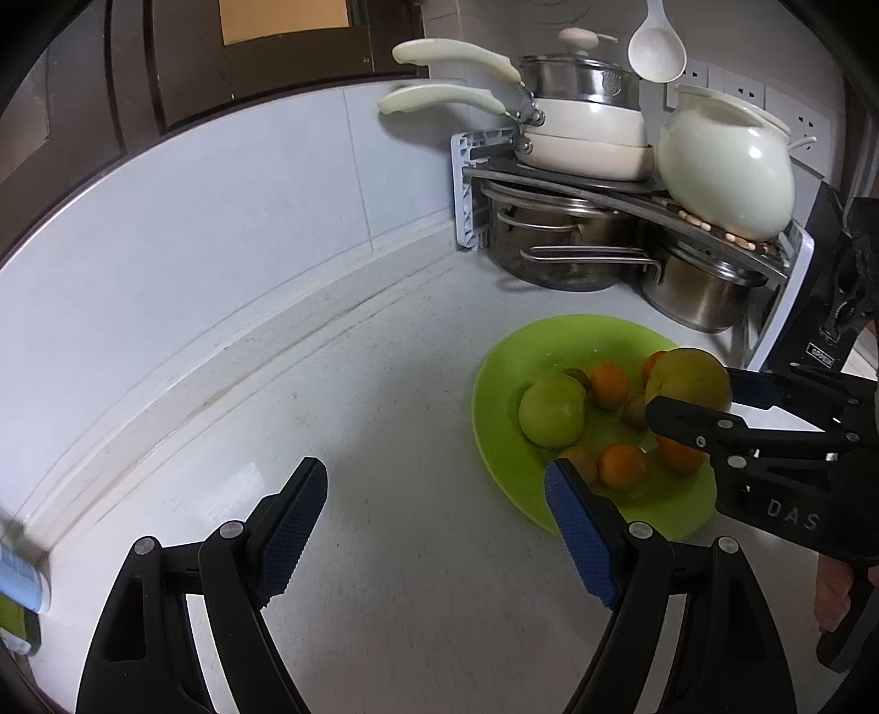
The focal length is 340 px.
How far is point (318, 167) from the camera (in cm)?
27.3
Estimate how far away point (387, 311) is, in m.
0.37
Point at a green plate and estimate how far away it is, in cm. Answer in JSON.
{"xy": [676, 504], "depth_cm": 17.0}
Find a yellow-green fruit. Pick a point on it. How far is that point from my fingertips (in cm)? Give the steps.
Where the fingertips would meet: pixel (435, 460), depth: about 13.1 cm
Yellow-green fruit: pixel (554, 402), depth: about 20.0 cm
Forward = object depth - fingertip depth = 20.0 - 13.1 = 6.9 cm
Right of the fingertips: about 7.3 cm
Down from the fingertips: about -1.6 cm
Distance = sqrt(forward^2 + right^2 + down^2) = sqrt(6.9^2 + 7.3^2 + (-1.6)^2) = 10.2 cm
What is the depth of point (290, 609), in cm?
16.0
